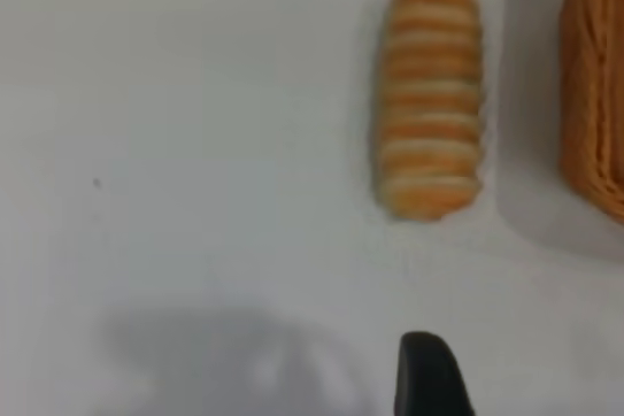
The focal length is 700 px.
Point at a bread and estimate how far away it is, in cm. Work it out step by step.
Pixel: (428, 99)
Edge pixels: (374, 101), (483, 101)
Span in the image = 483 - 374 = 109 px
Physical span ≈ 6.3 cm
Depth = focal length × physical span / span in the image = 700 × 6.3 / 109 = 40.5 cm
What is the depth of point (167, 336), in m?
0.411
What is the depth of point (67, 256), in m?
0.415
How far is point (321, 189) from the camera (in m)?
0.431
